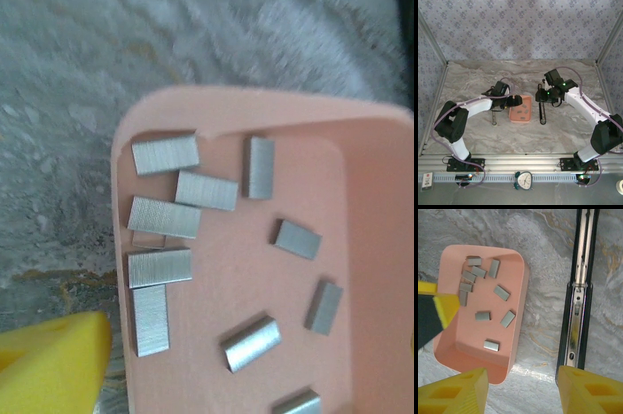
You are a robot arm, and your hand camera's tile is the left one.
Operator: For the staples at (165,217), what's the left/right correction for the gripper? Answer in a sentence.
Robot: The off-center distance of the staples at (165,217) from the gripper centerline is 3.6 cm to the left.
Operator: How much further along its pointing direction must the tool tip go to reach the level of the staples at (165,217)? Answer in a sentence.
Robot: Moving straight along its axis, the tool tip reaches the level of the staples at (165,217) after 4.8 cm.
